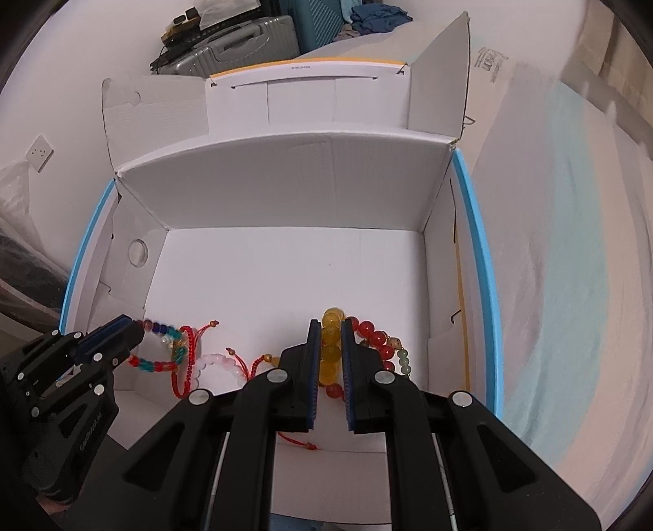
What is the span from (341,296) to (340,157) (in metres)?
0.12

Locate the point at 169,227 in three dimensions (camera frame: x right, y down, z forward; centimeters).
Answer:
(-21.9, -5.2, 28.1)

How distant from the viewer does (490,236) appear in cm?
24.9

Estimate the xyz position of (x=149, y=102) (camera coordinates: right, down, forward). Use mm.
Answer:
(-236, -210, 205)

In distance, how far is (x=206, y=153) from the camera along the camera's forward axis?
176 mm

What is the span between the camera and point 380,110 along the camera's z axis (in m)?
0.33

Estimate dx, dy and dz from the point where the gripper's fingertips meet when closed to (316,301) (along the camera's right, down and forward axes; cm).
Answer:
(-1.8, -0.4, 10.6)

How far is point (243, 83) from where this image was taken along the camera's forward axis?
311mm

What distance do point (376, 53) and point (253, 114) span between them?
0.46 m

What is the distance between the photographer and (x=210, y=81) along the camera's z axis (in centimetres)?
30.7

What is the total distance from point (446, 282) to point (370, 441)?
148mm

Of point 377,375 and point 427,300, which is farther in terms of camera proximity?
point 427,300

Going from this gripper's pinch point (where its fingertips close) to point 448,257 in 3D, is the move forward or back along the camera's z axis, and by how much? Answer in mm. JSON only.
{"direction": "forward", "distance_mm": 44}

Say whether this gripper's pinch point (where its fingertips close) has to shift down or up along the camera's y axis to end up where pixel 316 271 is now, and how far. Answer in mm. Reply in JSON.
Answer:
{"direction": "up", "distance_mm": 31}

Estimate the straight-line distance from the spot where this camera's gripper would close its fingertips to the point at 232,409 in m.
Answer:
0.07

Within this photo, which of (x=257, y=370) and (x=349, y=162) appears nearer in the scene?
(x=349, y=162)

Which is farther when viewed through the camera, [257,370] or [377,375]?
[257,370]

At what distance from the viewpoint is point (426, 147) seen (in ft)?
0.52

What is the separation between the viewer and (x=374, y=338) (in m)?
0.20

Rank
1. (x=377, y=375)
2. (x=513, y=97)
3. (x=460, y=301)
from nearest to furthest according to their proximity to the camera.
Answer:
(x=377, y=375) < (x=460, y=301) < (x=513, y=97)

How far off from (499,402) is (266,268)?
230mm

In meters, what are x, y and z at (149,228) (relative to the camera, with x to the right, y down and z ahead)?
(-0.231, -0.047, 0.252)

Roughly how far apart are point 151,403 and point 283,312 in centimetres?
19.7

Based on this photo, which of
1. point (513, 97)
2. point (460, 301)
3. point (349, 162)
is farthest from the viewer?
point (513, 97)

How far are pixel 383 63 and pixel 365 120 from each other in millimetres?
105

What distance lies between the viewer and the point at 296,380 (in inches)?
3.13

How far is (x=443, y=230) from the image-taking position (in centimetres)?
18.4
